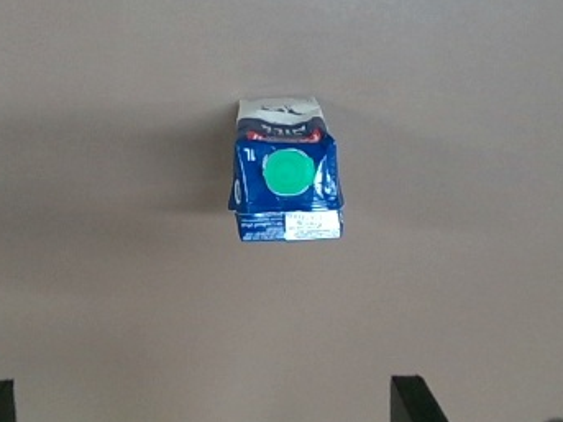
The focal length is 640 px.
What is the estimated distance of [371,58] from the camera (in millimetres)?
612

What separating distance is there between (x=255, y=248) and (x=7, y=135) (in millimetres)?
272

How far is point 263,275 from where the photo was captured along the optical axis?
0.665 meters

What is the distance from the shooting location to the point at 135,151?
24.49 inches

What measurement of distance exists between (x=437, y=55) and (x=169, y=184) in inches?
11.50

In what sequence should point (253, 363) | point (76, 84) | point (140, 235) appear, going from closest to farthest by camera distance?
point (76, 84) < point (140, 235) < point (253, 363)

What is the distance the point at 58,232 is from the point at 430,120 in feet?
1.283

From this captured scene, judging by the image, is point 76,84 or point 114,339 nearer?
point 76,84

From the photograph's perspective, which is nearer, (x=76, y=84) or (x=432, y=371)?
(x=76, y=84)

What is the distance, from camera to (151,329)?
0.673m

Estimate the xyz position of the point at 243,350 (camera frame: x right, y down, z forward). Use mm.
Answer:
(-41, 147, 686)

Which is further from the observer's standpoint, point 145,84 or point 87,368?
point 87,368

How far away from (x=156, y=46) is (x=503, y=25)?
0.335 metres

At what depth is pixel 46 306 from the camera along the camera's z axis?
0.659 meters

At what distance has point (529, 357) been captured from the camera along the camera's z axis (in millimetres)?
708

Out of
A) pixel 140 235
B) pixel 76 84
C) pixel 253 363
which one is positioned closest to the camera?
pixel 76 84

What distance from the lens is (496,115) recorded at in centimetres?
63.5

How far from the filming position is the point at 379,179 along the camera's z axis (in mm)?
645

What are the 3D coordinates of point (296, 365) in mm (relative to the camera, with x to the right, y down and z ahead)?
(15, 163, 694)

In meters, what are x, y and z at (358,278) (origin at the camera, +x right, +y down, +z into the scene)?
(0.079, 0.069, 0.672)

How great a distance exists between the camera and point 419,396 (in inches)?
5.55

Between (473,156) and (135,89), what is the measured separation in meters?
0.342

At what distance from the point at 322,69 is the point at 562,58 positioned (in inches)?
9.25
